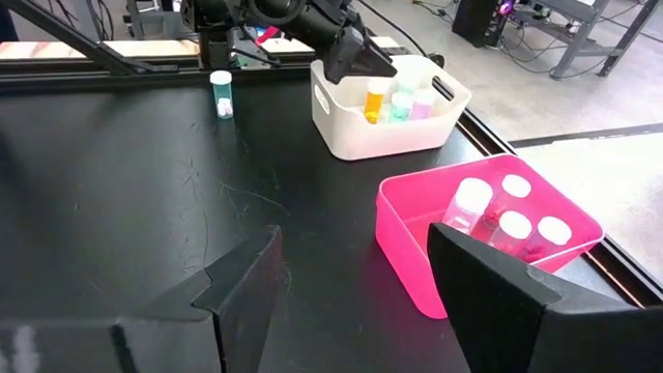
- Along the line the hand is pointing, how far ahead of the fingertips does the round white cap at pixel (514, 223) lie? Tell me briefly.
- 179 millimeters ahead.
- Is the round white cap at pixel (514, 223) right of the gripper or left of it? Answer in a sentence.
- It's right for the round white cap at pixel (514, 223).
